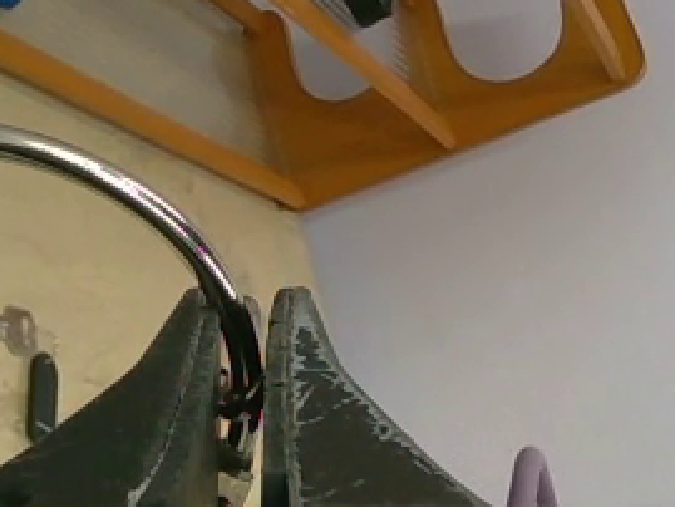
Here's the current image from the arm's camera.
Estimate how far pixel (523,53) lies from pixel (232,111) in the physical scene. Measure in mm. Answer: Roughly 255 millimeters.
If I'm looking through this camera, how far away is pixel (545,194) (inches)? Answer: Roughly 31.2 inches.
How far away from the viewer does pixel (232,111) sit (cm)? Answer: Roughly 78.3 centimeters.
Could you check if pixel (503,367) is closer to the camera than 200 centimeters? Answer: Yes.
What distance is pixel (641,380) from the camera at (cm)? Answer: Roughly 75.2 centimeters.
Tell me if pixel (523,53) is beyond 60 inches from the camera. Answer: No.
